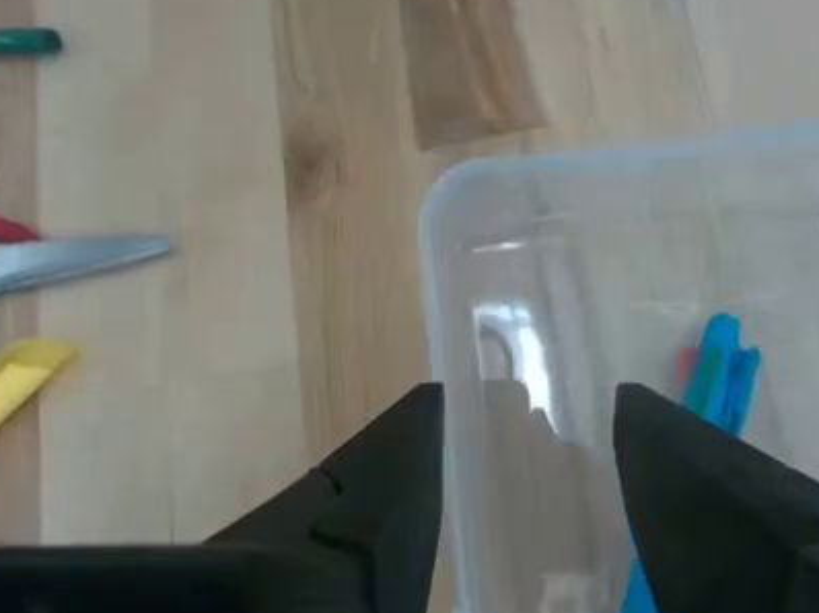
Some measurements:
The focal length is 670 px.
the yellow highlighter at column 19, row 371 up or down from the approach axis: down
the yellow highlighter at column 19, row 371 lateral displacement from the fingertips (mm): left 148
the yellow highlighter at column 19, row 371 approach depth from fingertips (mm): 86
